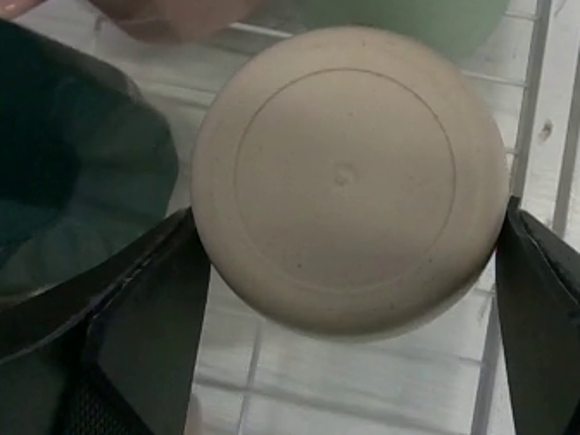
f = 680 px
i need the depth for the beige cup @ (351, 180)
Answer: 12.8 cm
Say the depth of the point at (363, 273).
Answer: 12.7 cm
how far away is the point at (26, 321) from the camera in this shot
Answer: 9.9 cm
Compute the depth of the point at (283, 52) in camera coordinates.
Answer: 13.2 cm
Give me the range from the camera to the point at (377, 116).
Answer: 12.7 cm
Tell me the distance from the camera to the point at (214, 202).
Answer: 13.2 cm
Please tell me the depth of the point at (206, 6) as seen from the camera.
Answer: 22.6 cm
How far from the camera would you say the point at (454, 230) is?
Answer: 12.5 cm
